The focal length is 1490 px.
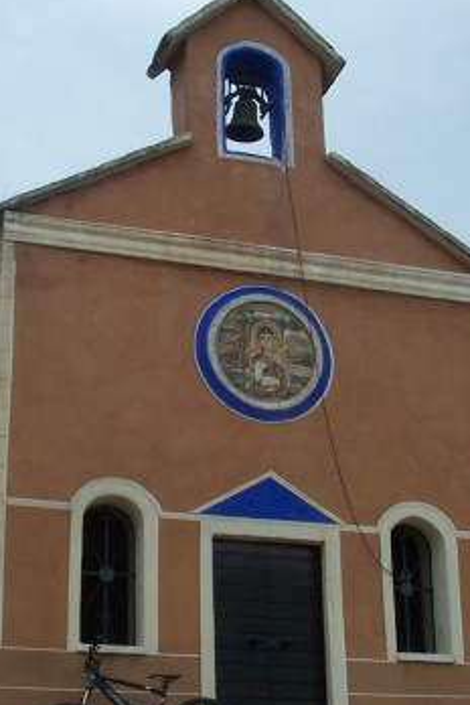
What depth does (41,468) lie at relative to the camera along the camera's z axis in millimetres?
14914

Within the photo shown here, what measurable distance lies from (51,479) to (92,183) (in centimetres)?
344

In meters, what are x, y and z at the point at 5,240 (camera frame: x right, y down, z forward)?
(-2.41, -1.18, 15.65)

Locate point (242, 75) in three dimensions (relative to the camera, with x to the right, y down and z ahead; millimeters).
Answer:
(86, -3384, 18381)

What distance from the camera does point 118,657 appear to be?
1456cm

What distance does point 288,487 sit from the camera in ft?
52.3

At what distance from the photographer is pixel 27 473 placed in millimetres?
14834

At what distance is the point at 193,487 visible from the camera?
51.0 feet

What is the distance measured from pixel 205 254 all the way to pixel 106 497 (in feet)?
10.1

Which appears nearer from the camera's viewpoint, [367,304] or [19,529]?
[19,529]

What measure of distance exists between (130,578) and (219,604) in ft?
3.21

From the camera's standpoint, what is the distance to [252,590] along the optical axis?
1564 centimetres

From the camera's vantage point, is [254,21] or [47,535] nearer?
[47,535]

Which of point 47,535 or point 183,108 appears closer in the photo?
point 47,535

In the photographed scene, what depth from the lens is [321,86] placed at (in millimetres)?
18493

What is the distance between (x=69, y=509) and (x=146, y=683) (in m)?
1.88

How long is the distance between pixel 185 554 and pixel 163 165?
14.8 feet

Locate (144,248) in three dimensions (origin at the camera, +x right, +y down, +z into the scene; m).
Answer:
(-0.98, -1.13, 16.27)

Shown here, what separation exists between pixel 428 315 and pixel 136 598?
16.6 feet

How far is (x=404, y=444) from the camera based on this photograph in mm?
16705

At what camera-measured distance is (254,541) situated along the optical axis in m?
15.8
